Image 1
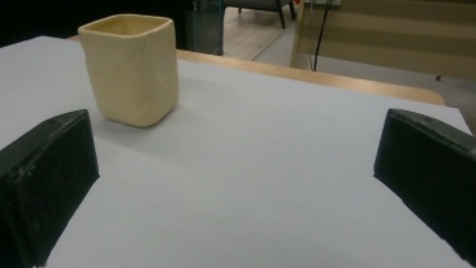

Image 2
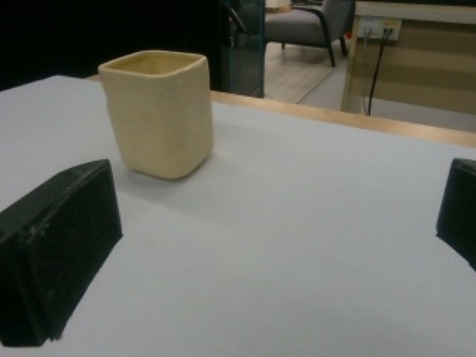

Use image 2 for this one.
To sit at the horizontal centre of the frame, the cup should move right.
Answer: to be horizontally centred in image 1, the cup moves right.
